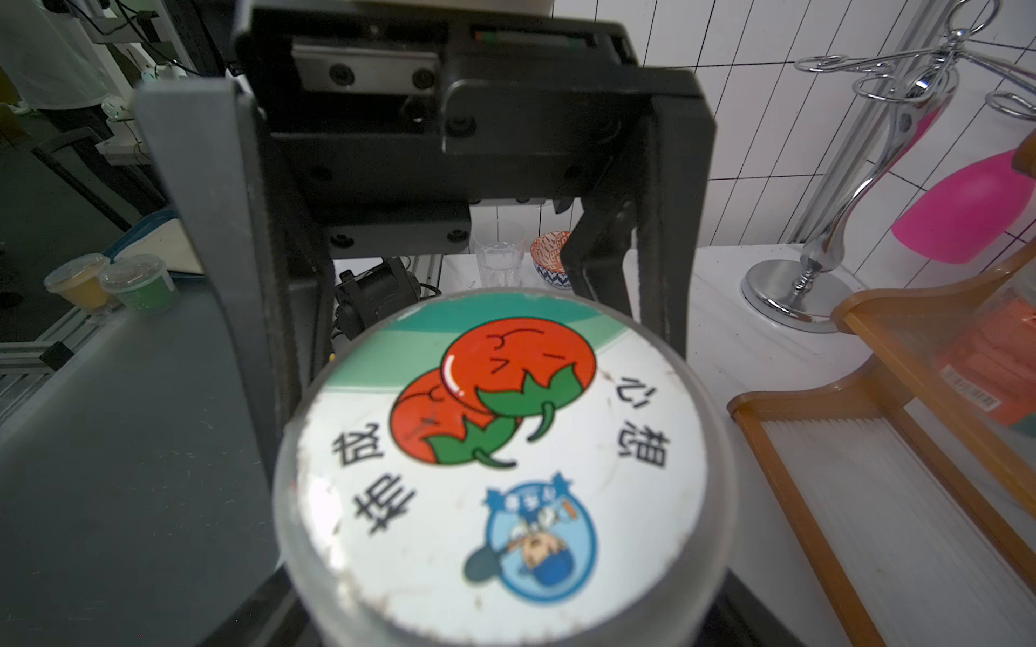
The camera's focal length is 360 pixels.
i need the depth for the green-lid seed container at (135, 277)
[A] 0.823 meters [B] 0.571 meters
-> B
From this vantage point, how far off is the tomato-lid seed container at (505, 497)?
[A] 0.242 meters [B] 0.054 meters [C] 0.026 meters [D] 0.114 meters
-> B
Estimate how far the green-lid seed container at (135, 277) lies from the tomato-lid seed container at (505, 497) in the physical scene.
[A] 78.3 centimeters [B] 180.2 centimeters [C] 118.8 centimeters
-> A
